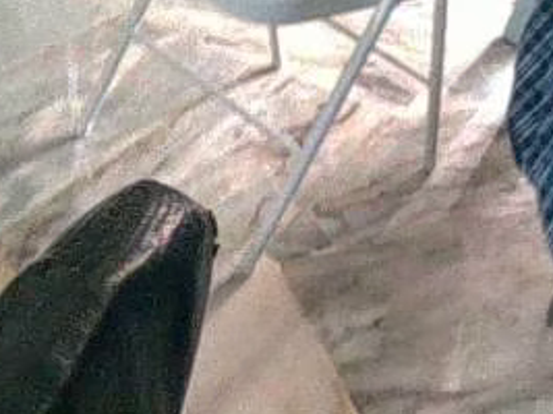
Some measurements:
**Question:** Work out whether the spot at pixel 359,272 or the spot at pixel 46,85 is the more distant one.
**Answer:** spot at pixel 46,85

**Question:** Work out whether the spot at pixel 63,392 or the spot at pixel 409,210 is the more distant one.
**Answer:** spot at pixel 409,210

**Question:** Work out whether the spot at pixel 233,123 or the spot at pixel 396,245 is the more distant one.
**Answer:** spot at pixel 233,123

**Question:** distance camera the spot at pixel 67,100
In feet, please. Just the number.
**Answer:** 4.6

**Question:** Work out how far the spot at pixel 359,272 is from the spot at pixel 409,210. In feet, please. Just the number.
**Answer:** 0.5

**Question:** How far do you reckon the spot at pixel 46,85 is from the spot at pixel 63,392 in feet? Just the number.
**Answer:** 4.6

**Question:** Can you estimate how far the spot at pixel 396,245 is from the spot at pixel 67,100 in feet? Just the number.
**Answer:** 1.9

